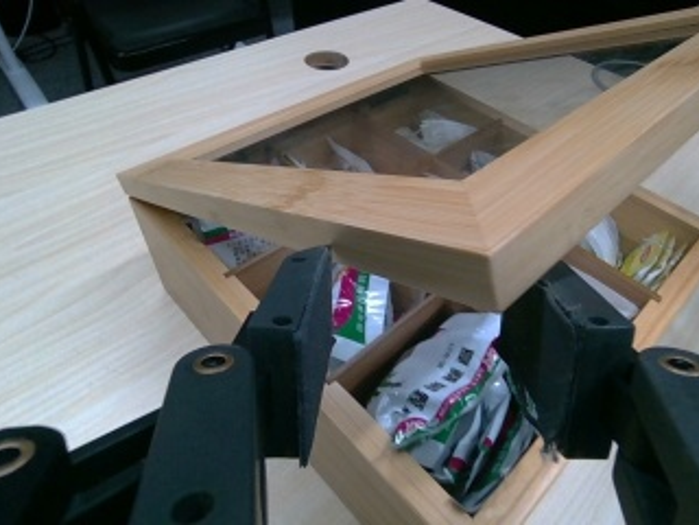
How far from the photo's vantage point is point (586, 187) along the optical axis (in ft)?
0.284

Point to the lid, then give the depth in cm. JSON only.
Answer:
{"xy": [529, 184], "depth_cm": 8.9}

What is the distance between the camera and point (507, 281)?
7.8 centimetres

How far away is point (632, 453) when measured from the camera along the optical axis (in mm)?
66

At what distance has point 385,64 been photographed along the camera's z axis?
0.532 meters

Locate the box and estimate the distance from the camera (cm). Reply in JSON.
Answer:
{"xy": [188, 272], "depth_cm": 22.9}

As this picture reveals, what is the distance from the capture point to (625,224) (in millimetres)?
272

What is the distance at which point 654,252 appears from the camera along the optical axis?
9.71 inches

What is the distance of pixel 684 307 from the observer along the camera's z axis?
300 millimetres

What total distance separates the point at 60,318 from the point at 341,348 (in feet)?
0.613

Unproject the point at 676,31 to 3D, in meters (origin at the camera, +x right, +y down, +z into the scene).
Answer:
(0.149, -0.105, 0.205)

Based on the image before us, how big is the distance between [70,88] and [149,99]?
1515 mm

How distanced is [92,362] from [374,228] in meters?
0.238

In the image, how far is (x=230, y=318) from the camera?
0.210 metres

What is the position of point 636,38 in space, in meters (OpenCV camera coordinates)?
(0.138, -0.108, 0.218)

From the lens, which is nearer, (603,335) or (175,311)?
(603,335)

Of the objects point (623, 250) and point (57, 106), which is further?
point (57, 106)

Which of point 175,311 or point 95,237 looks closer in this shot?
point 175,311

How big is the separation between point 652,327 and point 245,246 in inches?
7.50
